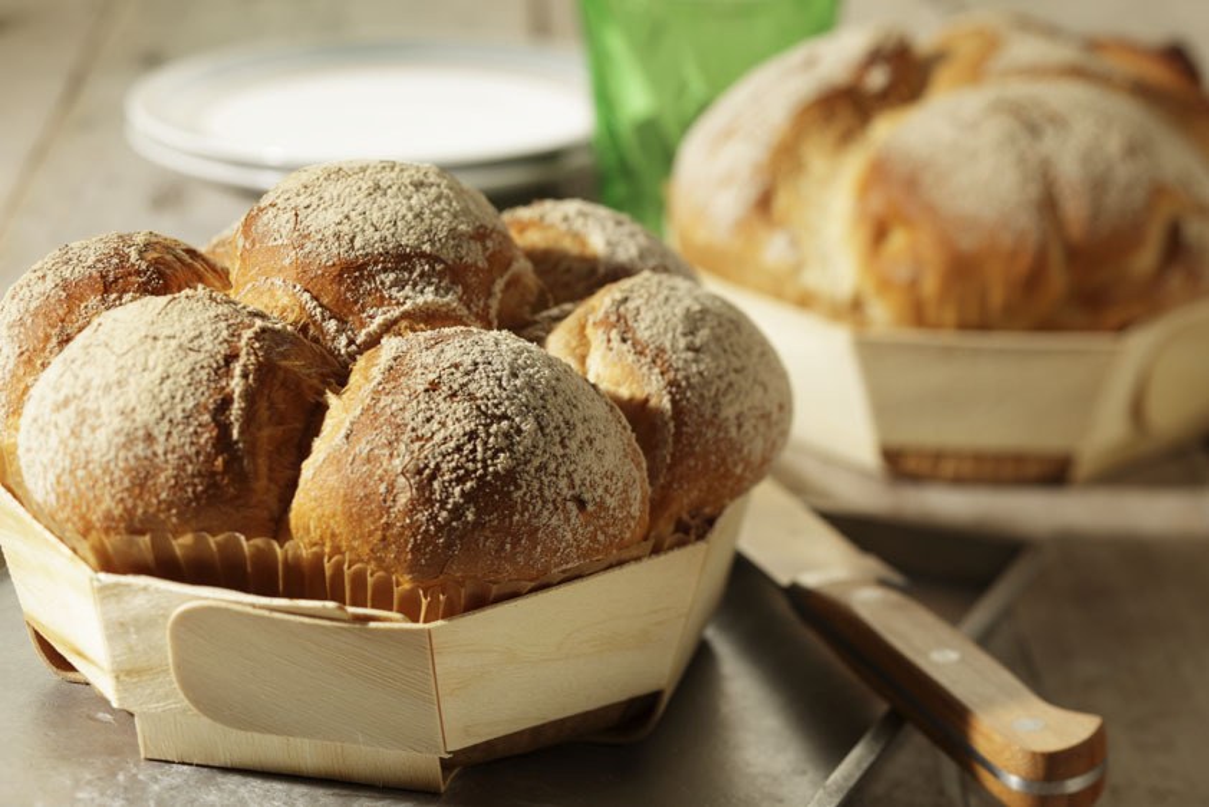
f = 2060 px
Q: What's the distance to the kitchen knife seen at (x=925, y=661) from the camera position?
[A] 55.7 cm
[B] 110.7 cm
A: A
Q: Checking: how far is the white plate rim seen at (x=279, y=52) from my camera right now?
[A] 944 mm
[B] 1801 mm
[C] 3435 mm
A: A
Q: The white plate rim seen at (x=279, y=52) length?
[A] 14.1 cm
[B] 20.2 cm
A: B
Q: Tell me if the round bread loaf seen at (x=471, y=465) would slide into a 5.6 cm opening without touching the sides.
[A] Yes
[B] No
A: B
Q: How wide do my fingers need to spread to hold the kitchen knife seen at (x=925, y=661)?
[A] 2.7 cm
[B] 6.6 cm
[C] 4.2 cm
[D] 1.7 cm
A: A
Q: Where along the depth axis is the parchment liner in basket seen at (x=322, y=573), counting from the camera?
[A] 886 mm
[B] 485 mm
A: B
